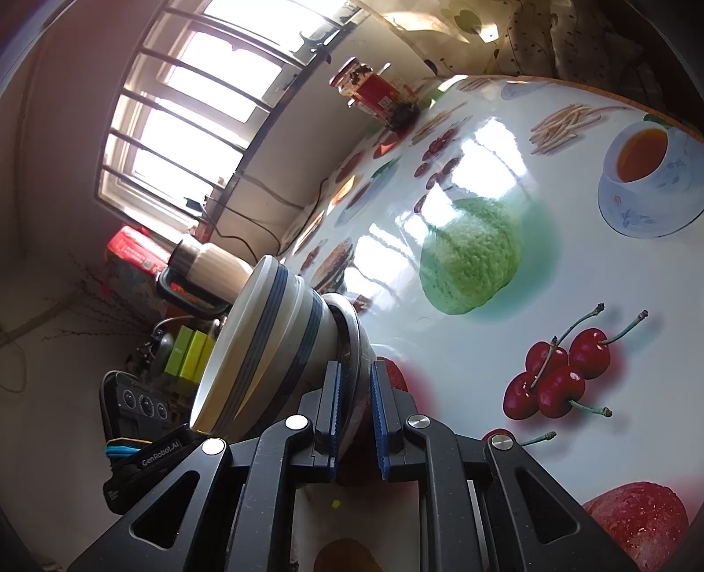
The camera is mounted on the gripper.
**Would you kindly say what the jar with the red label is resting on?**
The jar is on the far part of the table, towards the window side.

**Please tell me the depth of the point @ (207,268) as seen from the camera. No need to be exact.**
0.54 m

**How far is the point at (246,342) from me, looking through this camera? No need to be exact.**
0.10 m

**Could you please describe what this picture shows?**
A two-fingered gripper is at a stack of white bowls with dark stripes on a glossy table printed with food pictures, with a barred window behind.

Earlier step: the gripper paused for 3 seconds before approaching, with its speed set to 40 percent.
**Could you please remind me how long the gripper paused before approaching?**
3 seconds

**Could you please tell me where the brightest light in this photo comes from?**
The barred window

